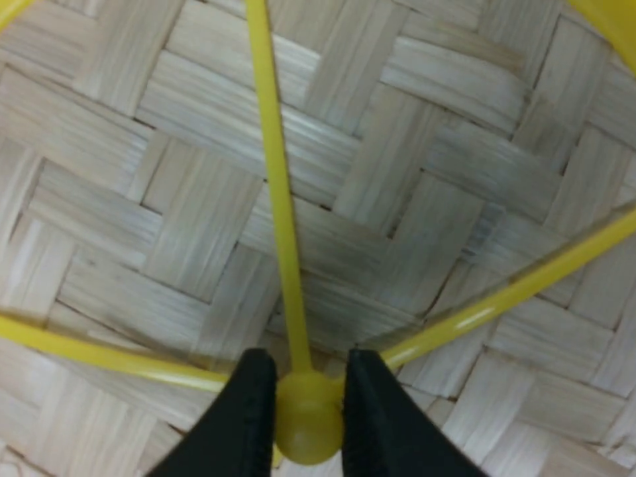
Question: Estimate, in the real 3D scene, the distance from the point at x=76, y=370 to the point at x=457, y=203. I need it in cm. Say it as you would aloud.
Answer: nine centimetres

Question: Camera-wise, the point at x=298, y=365 or the point at x=423, y=452, which is closer?
Answer: the point at x=423, y=452

Question: Estimate the distance between the camera and the point at x=76, y=370. I need it in cm. Say it as you would aloud.
Answer: thirteen centimetres

Question: Camera distance of the point at x=527, y=238 in cm? Say it as you would aloud.
Answer: thirteen centimetres

Question: Report the depth value at the point at x=457, y=203. I need it in cm. Say it as you would aloud.
Answer: thirteen centimetres

